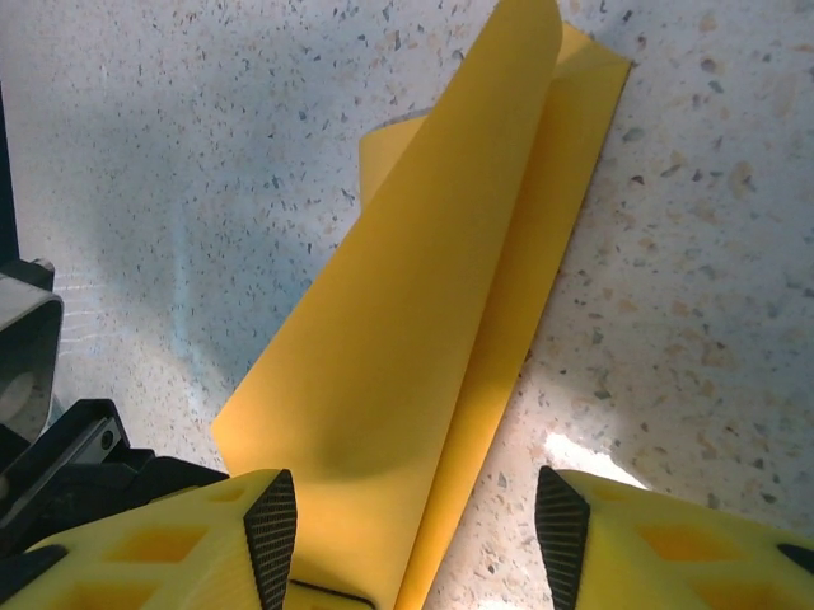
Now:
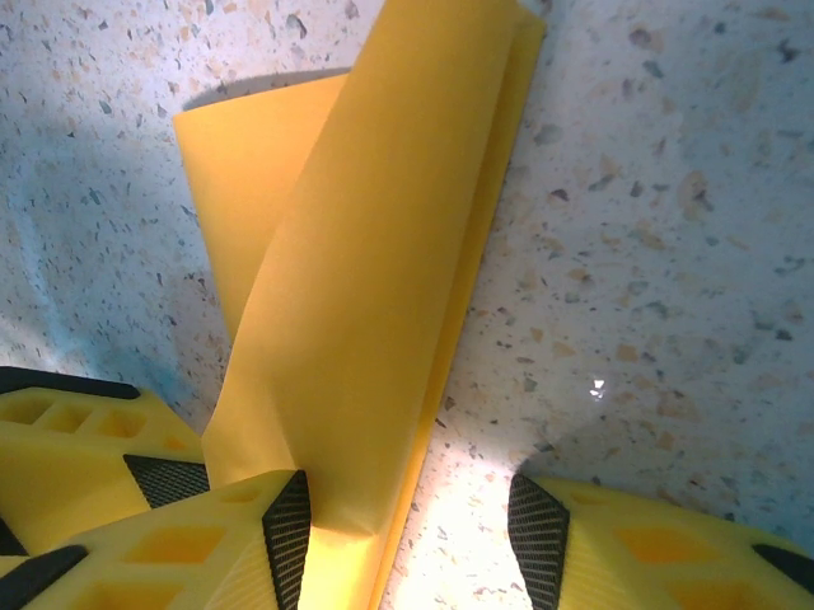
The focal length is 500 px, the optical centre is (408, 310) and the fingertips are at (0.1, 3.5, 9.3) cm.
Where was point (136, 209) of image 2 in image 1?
[306, 191]
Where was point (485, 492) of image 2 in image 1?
[546, 439]
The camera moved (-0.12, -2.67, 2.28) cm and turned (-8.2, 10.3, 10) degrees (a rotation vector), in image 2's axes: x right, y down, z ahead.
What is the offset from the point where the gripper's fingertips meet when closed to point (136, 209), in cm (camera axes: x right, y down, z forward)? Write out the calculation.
In image 1: (306, 191)
Lens distortion: small
Without the rotation = (306, 191) rotated by (8.2, -10.3, -10) degrees = (172, 133)
Parallax in y = 133 - 209 = -76 px
Pixels from centre = 133 - 310 = -177 px
Depth = (focal length * move down - pixels from centre * move ahead) / parallax = (500 * (-2.67) - (-177) * 2.28) / (-76) = (-1335 - (-403.56)) / (-76) = -931.44 / (-76) = 12.3 cm
Right of the camera = (x - centre x) * depth / focal length = (136 - 408) * 12.3 / 500 = -6.7 cm
Down from the camera = (y - centre y) * depth / focal length = (209 - 310) * 12.3 / 500 = -2.5 cm
From the fingertips = (right, down, depth) - fingertips = (-6.7, -2.5, 12.3) - (0.1, 3.5, 9.3) = (-6.8, -6.0, 3.0) cm
If I closed now, would that point be between the fingertips? no
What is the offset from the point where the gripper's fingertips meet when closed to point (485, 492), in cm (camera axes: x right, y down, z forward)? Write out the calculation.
In image 1: (546, 439)
Lens distortion: small
Without the rotation = (546, 439) rotated by (8.2, -10.3, -10) degrees = (464, 345)
Parallax in y = 345 - 492 = -147 px
Pixels from centre = 345 - 310 = 35 px
Depth = (focal length * move down - pixels from centre * move ahead) / parallax = (500 * (-2.67) - 35 * 2.28) / (-147) = (-1335 - 79.8) / (-147) = -1414.8 / (-147) = 9.6 cm
Right of the camera = (x - centre x) * depth / focal length = (485 - 408) * 9.6 / 500 = 1.5 cm
Down from the camera = (y - centre y) * depth / focal length = (492 - 310) * 9.6 / 500 = 3.5 cm
From the fingertips = (right, down, depth) - fingertips = (1.5, 3.5, 9.6) - (0.1, 3.5, 9.3) = (1.4, 0.0, 0.3) cm
If I closed now, would that point be between the fingertips? yes
